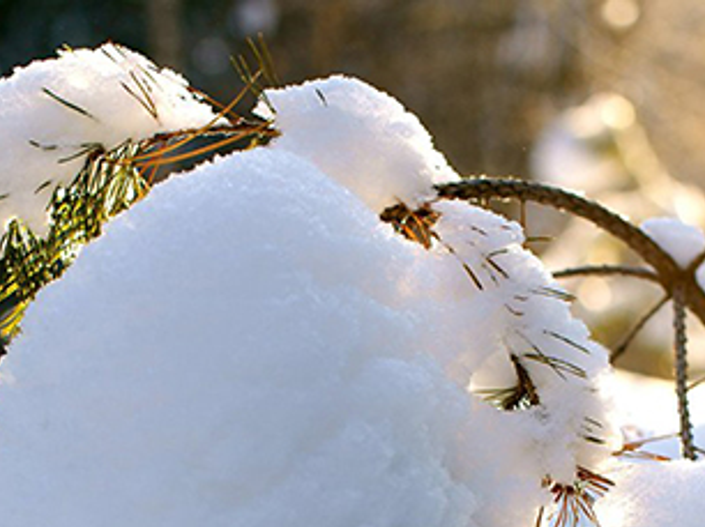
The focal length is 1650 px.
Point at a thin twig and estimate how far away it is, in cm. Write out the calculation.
Pixel: (683, 373)
Endpoints: (676, 288), (687, 459)
Apparent span = sqrt((687 - 676)**2 + (459 - 288)**2) = 171 px
Actual span ~ 9.0 cm
Depth = focal length * actual span / apparent span = 1650 * 9.0 / 171 = 86.8 cm
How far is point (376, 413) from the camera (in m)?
0.66
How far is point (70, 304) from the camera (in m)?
0.68
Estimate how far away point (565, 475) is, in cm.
71.9
